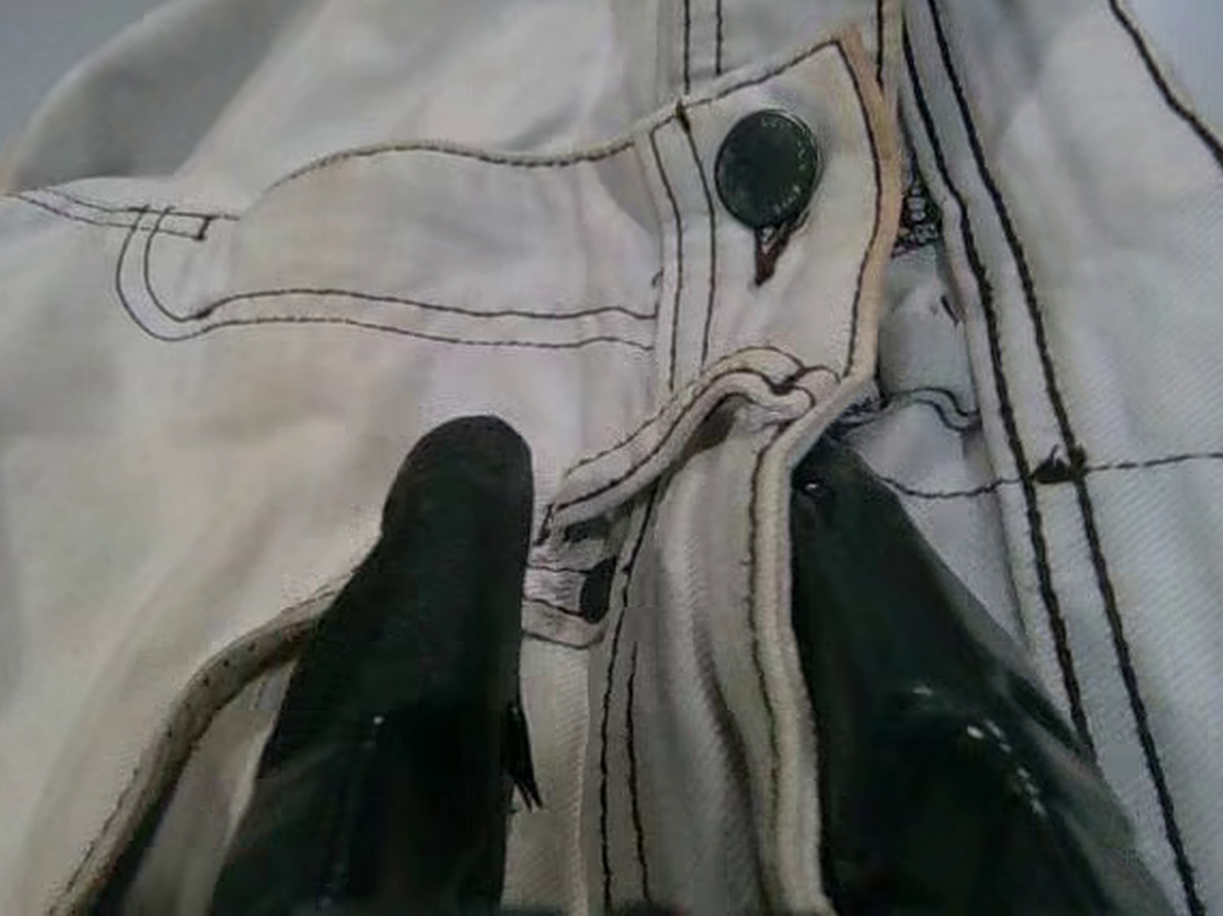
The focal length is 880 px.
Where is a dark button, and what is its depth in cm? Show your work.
Location: (767, 166)
Edges: (740, 222), (793, 117)
Span in the image = sqrt((793 - 740)^2 + (222 - 117)^2) = 118 px
Real span: about 1.4 cm
Depth = focal length * real span / span in the image = 880 * 1.4 / 118 = 10.4 cm
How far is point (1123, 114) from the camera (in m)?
0.098
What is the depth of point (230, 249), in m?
0.154
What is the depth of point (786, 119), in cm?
10.6
